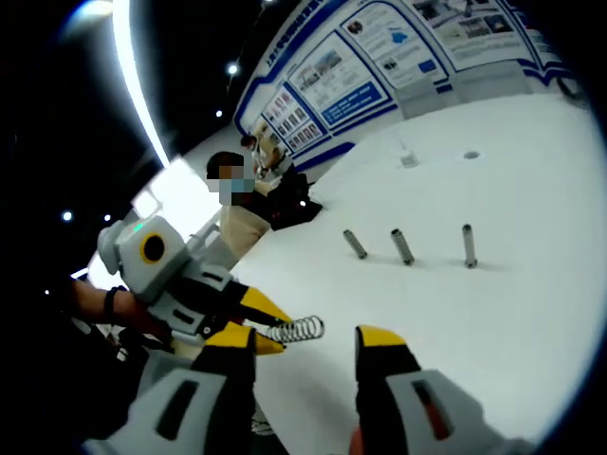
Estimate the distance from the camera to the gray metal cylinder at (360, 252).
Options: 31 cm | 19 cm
31 cm
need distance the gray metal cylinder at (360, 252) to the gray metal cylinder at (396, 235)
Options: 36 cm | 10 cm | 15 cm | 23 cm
10 cm
